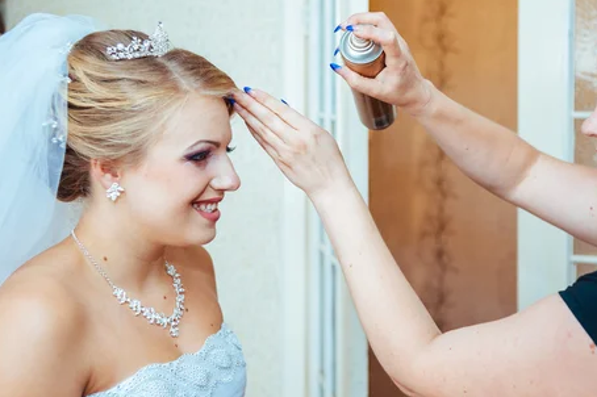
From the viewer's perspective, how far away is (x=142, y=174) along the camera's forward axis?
133 cm

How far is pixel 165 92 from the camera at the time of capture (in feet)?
4.30

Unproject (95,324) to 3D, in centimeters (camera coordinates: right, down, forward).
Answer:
(-34, 21, 125)

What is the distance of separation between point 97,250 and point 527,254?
134cm

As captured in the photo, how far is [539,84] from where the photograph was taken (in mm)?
2132

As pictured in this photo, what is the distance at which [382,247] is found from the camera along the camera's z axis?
108 centimetres

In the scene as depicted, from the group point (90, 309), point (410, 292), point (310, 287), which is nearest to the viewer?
point (410, 292)

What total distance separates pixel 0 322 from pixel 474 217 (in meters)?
2.95

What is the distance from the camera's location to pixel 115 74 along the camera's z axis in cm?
129

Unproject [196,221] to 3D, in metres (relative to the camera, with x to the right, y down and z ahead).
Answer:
(-0.19, 0.04, 1.37)

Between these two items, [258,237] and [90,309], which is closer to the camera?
[90,309]

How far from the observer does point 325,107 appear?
2.30 m

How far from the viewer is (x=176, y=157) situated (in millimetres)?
1314

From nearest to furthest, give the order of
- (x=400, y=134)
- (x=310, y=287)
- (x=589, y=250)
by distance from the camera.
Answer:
(x=589, y=250) < (x=310, y=287) < (x=400, y=134)

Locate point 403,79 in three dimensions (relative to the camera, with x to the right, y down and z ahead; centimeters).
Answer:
(19, -21, 130)

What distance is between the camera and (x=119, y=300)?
4.38 feet

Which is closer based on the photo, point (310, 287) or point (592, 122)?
point (592, 122)

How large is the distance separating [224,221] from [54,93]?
1491mm

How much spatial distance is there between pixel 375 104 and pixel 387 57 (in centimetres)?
9

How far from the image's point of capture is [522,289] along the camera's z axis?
2198 millimetres

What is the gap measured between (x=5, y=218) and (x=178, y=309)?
1.21ft

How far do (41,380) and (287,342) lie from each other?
164 cm

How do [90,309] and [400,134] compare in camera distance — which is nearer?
[90,309]
